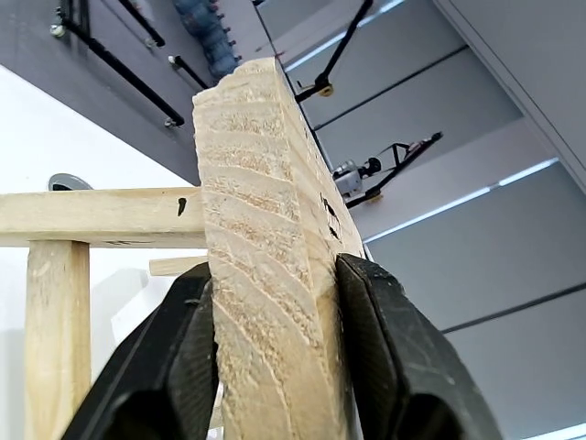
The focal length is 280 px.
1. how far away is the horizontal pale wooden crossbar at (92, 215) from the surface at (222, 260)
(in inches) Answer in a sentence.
The surface at (222, 260) and the horizontal pale wooden crossbar at (92, 215) are 2.7 in apart.
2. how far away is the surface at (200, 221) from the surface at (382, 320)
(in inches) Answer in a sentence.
The surface at (382, 320) and the surface at (200, 221) are 2.6 in apart.
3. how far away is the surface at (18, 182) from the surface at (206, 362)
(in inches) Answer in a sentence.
The surface at (206, 362) and the surface at (18, 182) are 11.9 in apart.
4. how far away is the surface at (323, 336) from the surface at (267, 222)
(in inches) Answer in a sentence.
The surface at (267, 222) and the surface at (323, 336) are 1.3 in apart.
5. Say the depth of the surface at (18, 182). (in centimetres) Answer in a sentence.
Relative to the camera, the surface at (18, 182) sits at a depth of 24.8 cm.
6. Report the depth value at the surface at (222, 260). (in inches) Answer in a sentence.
In camera coordinates, the surface at (222, 260) has a depth of 3.0 in.
